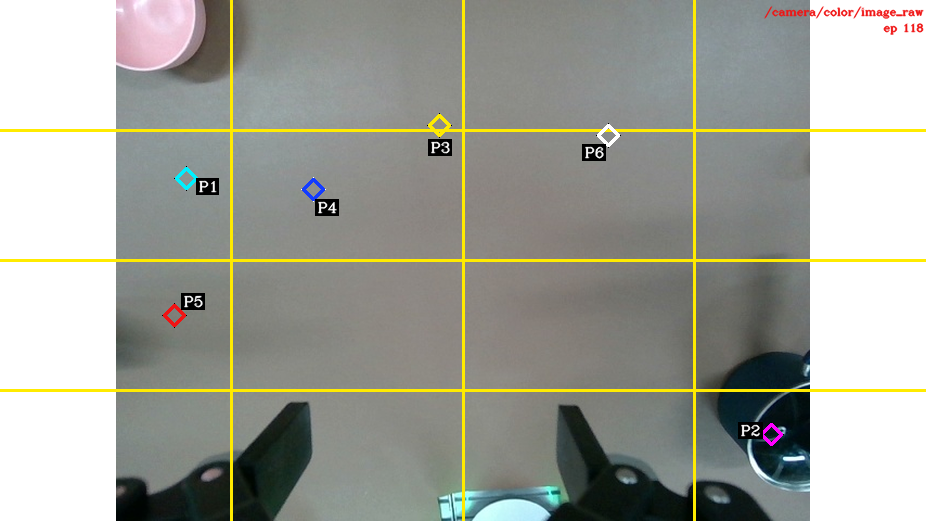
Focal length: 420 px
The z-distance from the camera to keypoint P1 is 21.1 inches.
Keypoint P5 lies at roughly 23.2 inches from the camera.
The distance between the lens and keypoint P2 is 21.8 inches.
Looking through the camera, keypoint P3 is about 20.3 inches away.
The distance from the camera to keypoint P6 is 20.3 inches.
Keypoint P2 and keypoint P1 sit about 33.0 inches from each other.
